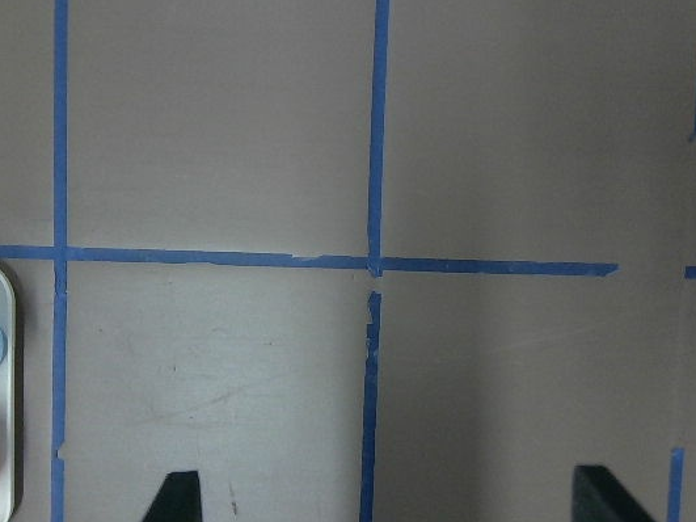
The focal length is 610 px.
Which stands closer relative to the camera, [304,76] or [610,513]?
[610,513]

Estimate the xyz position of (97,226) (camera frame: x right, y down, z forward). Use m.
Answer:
(-0.191, -0.027, 0.461)

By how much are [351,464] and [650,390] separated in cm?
23.9

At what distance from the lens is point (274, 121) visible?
46.0cm

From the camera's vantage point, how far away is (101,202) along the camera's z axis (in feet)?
1.511

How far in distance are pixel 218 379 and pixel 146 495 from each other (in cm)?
10.8

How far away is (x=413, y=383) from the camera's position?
0.472 meters

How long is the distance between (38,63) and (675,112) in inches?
19.03

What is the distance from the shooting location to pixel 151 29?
45.5 cm

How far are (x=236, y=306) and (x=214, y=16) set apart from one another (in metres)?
0.219

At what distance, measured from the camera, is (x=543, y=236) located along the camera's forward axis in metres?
0.468

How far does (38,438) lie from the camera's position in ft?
1.536

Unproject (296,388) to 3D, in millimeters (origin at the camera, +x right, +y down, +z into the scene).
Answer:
(-40, 99, 470)

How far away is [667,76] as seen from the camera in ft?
1.522

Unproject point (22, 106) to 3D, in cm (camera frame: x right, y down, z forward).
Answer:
(-24.6, -11.7, 45.6)

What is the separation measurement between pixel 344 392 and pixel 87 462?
208 millimetres

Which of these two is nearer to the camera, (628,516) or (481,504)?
(628,516)

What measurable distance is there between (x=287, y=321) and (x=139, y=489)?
6.93 inches

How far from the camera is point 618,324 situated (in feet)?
1.549

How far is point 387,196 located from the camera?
464mm
